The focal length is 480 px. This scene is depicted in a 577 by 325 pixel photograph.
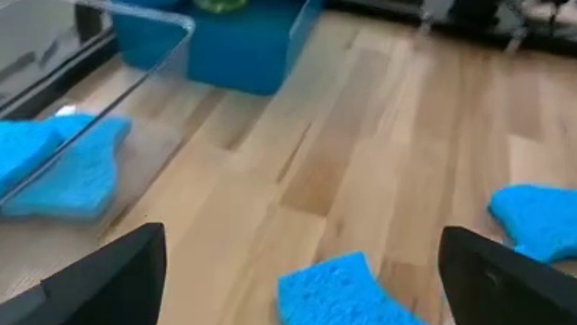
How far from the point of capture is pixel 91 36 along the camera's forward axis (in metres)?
0.463

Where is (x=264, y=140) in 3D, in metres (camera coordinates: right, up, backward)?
(-0.022, 0.020, -0.426)

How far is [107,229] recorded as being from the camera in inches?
12.99

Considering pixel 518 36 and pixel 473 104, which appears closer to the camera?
pixel 473 104

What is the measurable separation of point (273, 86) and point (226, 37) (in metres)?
0.066

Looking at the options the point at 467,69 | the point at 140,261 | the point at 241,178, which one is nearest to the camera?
the point at 140,261

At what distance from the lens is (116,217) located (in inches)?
13.35

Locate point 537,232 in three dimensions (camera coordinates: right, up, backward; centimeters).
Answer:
(17.5, -4.9, -34.4)

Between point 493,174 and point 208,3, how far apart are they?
396 millimetres

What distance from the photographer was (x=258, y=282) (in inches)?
12.15

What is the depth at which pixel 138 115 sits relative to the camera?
437 mm

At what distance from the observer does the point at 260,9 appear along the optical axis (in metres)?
0.634

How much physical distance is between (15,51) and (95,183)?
0.511 feet

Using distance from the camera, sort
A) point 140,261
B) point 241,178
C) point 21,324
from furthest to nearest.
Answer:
point 241,178 > point 140,261 > point 21,324

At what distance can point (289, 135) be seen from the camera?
433 mm

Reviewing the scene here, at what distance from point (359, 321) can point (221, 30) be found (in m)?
0.290

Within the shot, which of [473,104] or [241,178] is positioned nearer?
[241,178]

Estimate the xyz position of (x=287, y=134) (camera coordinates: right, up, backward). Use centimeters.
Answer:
(-0.2, 2.5, -43.5)

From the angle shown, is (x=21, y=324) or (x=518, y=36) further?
(x=518, y=36)

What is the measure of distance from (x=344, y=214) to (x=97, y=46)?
31.2 centimetres

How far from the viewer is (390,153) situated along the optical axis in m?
0.426

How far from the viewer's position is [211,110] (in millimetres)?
454

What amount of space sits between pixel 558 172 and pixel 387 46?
25.0 cm
